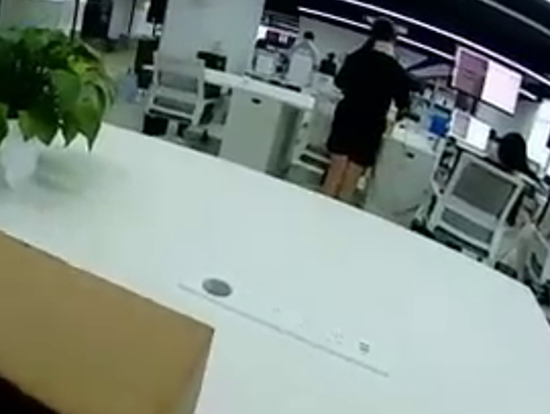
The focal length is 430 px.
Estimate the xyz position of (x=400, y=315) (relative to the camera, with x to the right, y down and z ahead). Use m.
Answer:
(0.204, 0.161, 0.646)

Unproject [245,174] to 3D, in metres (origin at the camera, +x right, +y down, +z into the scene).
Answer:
(-0.072, -0.081, 1.075)

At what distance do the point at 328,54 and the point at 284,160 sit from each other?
3101mm

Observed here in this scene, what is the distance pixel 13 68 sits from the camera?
0.550m

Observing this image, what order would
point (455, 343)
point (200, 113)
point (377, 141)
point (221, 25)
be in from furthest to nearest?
point (221, 25) > point (200, 113) > point (377, 141) > point (455, 343)

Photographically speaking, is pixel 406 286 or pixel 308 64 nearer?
pixel 406 286

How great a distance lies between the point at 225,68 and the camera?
17.970ft

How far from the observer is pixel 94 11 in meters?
5.384

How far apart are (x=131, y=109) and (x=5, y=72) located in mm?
4221

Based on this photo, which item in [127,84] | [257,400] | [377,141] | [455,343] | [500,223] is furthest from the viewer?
[127,84]

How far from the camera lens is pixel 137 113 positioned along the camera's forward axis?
4.355 metres

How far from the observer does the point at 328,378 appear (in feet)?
1.507

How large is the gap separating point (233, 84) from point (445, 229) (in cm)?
183.8

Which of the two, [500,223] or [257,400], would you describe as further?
[500,223]

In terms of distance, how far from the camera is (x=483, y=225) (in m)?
2.443

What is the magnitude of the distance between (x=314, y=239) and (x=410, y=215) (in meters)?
2.367

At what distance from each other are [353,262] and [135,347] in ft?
2.303

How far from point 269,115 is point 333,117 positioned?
1.706 feet

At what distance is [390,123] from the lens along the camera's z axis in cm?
289.2

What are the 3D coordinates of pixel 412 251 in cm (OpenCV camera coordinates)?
(31.3, 9.1, 93.1)

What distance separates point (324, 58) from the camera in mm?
5973

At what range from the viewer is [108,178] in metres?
0.809

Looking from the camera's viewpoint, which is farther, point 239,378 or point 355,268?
point 355,268
